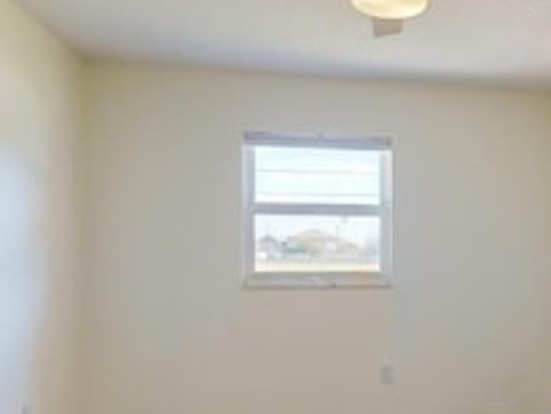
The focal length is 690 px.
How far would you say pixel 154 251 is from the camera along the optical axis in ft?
14.0

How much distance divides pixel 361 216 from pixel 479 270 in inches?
32.0

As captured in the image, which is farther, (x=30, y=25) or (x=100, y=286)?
(x=100, y=286)

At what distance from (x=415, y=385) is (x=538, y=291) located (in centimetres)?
99

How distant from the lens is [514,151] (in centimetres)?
420

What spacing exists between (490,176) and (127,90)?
214cm

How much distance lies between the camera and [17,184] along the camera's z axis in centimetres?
346

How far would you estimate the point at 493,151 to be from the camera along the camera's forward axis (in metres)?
4.21

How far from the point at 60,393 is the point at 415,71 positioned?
251 cm

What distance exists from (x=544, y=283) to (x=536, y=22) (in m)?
1.84

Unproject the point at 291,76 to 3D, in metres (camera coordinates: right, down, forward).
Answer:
(0.15, -0.75, 4.24)

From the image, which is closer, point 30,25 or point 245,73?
point 30,25

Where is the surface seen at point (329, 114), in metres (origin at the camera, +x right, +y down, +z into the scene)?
(0.36, -0.55, 4.26)

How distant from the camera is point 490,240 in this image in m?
4.17

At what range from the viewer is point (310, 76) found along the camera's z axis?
4.21 m

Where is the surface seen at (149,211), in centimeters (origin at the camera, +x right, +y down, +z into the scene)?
(-63, 4, 427)

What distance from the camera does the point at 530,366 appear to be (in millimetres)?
4095

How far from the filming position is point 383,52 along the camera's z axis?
3640 millimetres

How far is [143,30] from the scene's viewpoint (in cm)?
365

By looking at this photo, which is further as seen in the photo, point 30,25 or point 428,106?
point 428,106

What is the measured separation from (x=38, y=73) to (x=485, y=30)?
6.80 ft
